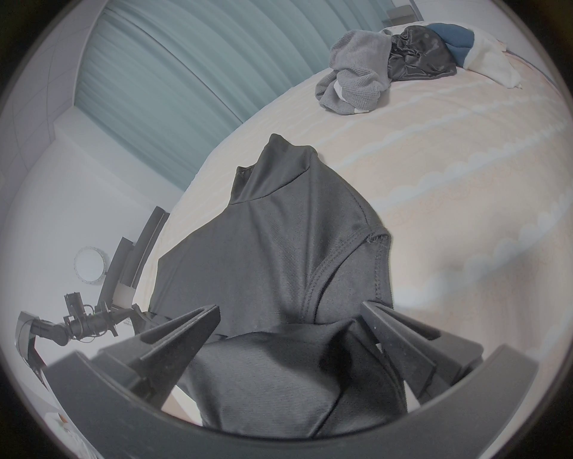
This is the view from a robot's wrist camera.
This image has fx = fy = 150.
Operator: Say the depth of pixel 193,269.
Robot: Pixel 193,269 sits about 261 mm away.
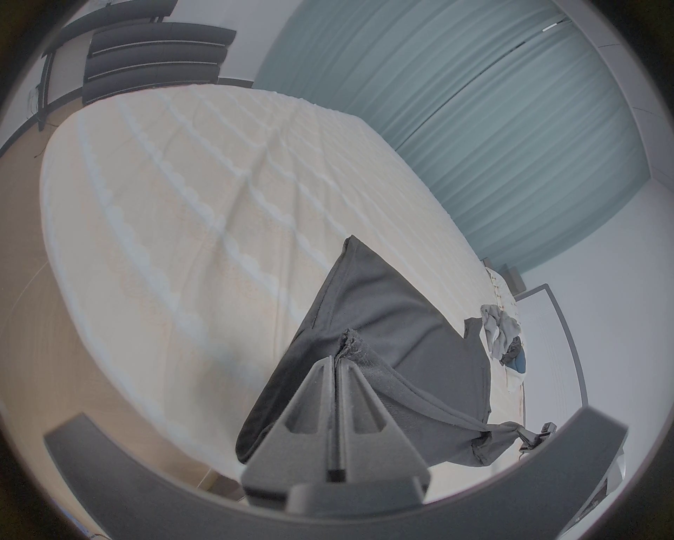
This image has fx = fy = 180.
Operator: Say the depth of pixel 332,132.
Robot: Pixel 332,132 sits about 509 mm away.
